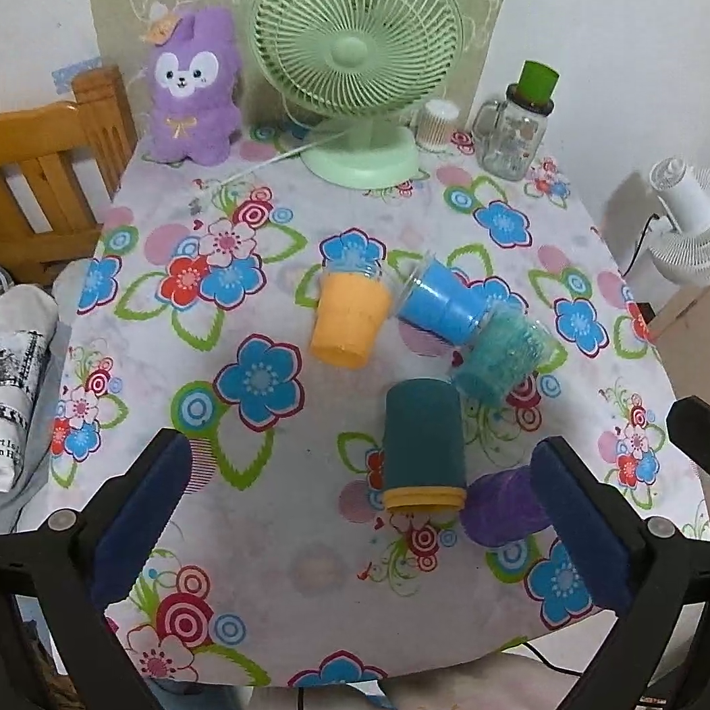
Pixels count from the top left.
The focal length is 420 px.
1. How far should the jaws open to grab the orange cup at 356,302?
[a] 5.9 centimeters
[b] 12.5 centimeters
a
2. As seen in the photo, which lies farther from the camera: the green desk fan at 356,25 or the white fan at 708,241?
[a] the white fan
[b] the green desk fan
a
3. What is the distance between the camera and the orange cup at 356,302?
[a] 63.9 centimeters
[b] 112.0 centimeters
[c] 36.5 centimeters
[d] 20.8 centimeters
c
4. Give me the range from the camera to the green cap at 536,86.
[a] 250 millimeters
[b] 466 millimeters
b
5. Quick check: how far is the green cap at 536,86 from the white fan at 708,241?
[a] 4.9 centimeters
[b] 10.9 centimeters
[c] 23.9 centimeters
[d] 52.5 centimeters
d
